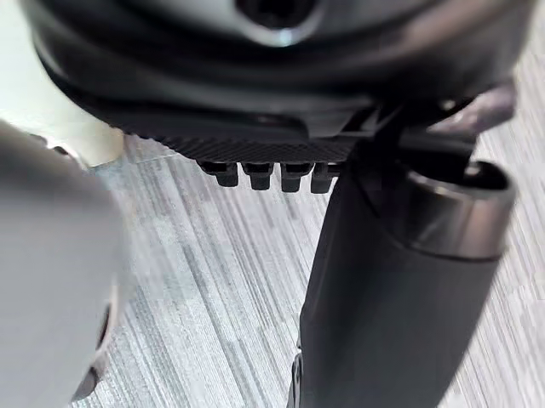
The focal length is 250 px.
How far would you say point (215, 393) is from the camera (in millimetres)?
563

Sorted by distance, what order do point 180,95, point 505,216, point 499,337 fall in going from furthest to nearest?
point 499,337 → point 505,216 → point 180,95

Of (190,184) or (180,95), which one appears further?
(190,184)

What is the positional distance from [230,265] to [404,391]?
523mm

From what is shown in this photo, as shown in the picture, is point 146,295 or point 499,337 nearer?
point 146,295

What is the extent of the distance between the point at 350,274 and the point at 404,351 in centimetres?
6.2

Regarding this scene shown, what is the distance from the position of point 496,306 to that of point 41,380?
1.008 m

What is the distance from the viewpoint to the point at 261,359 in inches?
23.74

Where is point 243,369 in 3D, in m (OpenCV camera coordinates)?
(-0.094, 0.352, 0.587)

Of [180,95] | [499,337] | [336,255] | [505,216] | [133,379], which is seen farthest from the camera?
[499,337]

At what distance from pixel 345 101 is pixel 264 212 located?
23.48 inches

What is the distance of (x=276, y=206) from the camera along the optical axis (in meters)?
0.648

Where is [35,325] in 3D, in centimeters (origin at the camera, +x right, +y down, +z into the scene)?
(-16.0, 7.0, 16.1)

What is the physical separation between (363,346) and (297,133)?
0.189 feet

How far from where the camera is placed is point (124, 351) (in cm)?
51.2

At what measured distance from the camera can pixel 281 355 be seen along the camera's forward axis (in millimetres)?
621

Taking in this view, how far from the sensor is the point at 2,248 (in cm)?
13.8

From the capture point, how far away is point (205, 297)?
571 mm

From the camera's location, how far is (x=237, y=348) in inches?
23.11

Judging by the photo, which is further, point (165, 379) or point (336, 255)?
point (165, 379)

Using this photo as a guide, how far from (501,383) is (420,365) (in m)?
0.986

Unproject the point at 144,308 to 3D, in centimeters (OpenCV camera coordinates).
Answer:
(-28.9, 18.9, 52.8)

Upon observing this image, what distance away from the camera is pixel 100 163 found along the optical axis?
0.506m
